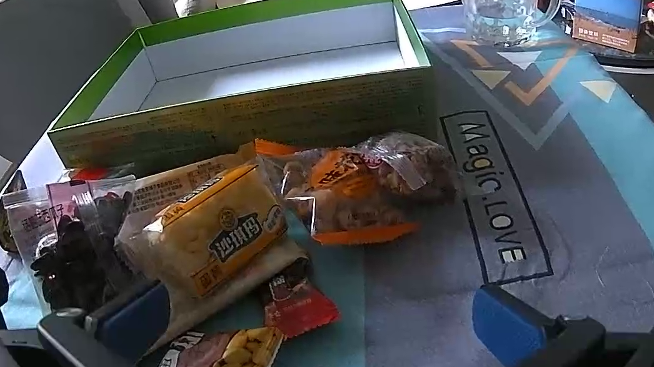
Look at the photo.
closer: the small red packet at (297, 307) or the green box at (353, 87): the small red packet
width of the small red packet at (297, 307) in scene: 31 millimeters
